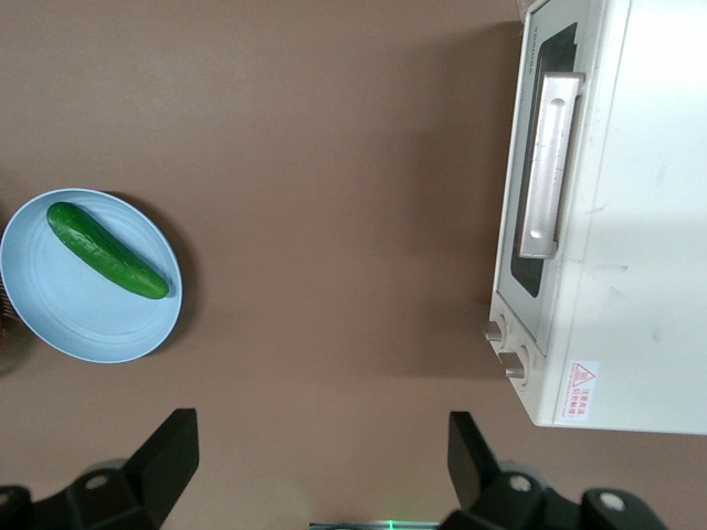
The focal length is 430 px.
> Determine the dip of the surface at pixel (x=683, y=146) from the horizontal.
~1°
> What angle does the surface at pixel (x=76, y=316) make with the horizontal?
~6°
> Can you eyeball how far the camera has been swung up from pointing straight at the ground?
~16°
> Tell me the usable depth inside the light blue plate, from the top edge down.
~0.018m
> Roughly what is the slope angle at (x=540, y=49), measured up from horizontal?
~88°
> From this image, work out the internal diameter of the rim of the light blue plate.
~0.216m
